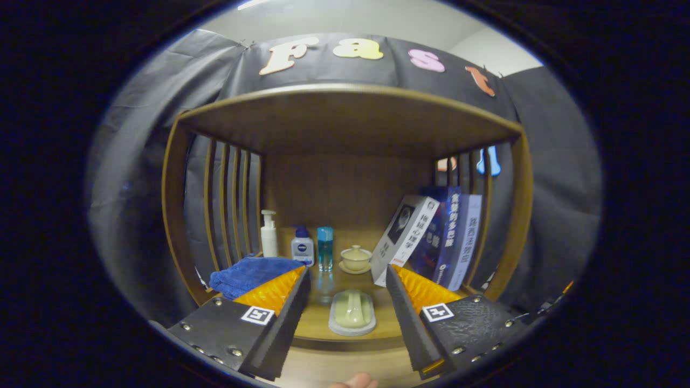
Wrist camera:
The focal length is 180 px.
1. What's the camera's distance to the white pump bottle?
In camera coordinates, the white pump bottle has a depth of 43.3 cm.
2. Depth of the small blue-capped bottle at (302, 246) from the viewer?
The estimated depth of the small blue-capped bottle at (302, 246) from the camera is 44.9 cm.
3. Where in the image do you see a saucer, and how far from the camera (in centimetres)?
(351, 272), 42.1 cm
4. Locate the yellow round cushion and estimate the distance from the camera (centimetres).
I can't spot any yellow round cushion.
